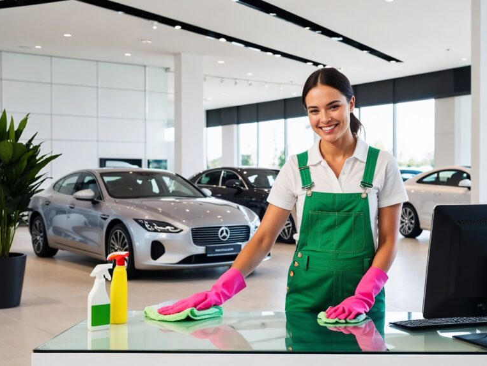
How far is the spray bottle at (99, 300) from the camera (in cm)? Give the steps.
Endpoints: (100, 264), (98, 329)
True size ≈ 19.7 cm
Size in pixels = √((100 − 98)² + (329 − 264)²) = 65 px
Focal length ≈ 630 px
Distance = focal length × true size / size in pixels = 630 × 19.7 / 65 = 190.9 cm
